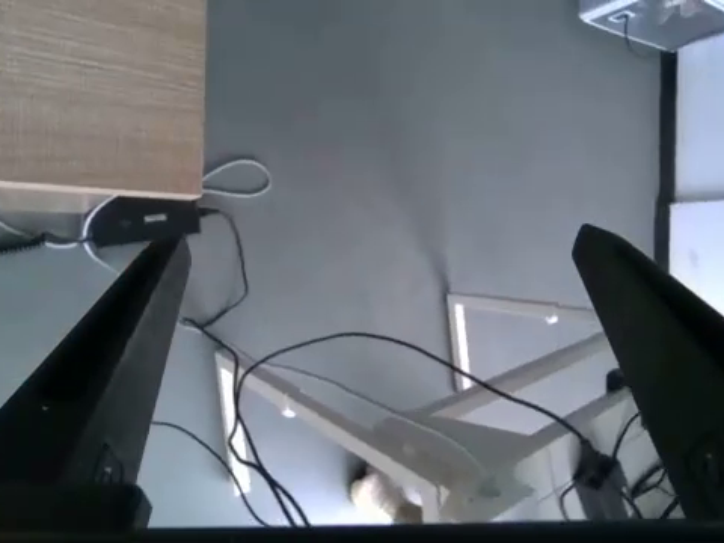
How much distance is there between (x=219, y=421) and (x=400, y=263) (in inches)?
25.61

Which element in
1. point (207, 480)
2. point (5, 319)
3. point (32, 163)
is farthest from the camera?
point (207, 480)

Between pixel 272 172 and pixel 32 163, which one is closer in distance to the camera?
pixel 32 163

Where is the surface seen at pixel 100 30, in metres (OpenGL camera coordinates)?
(-0.158, 0.145, -0.283)

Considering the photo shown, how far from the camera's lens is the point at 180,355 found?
107.8 centimetres

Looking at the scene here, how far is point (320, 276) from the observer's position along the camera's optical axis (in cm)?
128.1

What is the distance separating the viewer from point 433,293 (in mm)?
1504

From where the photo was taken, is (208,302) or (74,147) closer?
(74,147)

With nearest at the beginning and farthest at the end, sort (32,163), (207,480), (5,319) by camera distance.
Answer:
(32,163) → (5,319) → (207,480)

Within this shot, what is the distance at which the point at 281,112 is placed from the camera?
3.850ft

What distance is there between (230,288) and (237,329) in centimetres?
10.3

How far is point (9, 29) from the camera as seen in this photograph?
0.26 m

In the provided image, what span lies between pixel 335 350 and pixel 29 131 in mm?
1096

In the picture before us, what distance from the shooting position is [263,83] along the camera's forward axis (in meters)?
1.14

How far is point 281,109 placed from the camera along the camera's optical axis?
117.2 centimetres

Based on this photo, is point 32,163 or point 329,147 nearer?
point 32,163

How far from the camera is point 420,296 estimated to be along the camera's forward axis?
1474 mm

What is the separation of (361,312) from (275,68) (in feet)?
2.19

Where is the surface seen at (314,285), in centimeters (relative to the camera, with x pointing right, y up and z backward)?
(-12.8, -3.6, -127.2)

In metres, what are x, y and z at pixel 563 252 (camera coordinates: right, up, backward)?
(0.736, 0.071, -1.833)

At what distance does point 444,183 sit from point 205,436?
37.93 inches

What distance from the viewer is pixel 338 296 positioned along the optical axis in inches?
51.79

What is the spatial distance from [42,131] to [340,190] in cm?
103.4
